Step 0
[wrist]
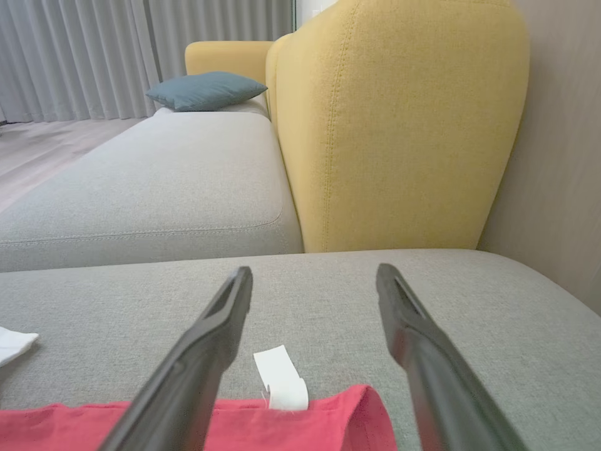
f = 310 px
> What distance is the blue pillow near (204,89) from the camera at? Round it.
150 centimetres
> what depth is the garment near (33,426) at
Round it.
17 centimetres
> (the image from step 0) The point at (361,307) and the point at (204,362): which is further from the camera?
the point at (361,307)
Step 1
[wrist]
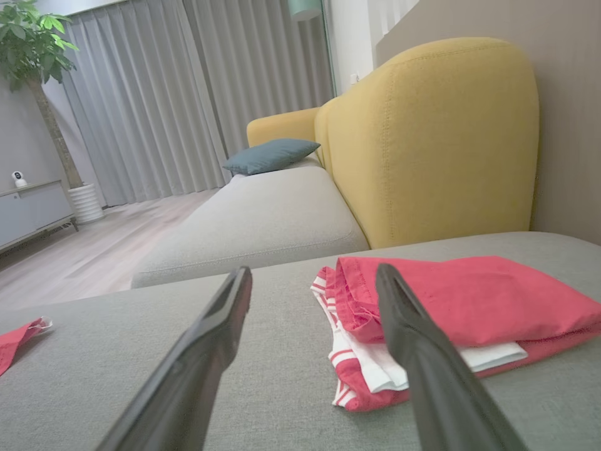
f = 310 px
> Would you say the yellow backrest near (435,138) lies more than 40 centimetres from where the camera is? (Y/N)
Y
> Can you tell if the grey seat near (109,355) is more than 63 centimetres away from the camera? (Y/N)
N
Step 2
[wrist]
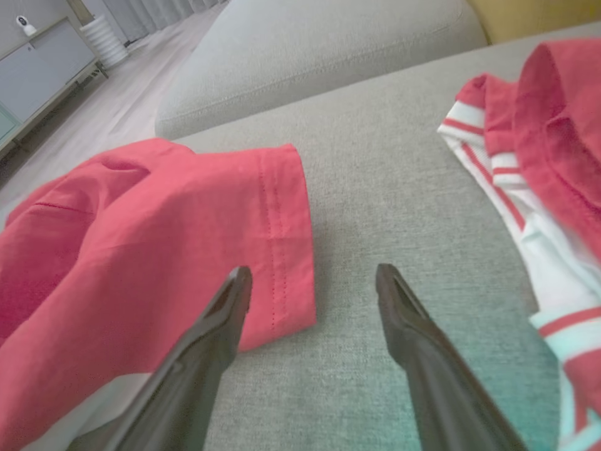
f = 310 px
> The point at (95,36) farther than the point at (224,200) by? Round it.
262 centimetres
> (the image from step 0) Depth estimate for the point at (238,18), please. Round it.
315 centimetres
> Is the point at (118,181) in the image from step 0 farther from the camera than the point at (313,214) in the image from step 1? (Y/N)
N
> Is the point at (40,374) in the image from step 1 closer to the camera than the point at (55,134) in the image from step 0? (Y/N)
Y
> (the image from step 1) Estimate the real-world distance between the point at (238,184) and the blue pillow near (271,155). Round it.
38 centimetres
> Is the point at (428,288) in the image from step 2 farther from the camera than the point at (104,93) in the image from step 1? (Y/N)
N
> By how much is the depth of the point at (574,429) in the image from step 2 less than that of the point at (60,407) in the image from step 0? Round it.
10 centimetres
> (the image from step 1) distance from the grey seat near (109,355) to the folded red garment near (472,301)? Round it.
37 centimetres
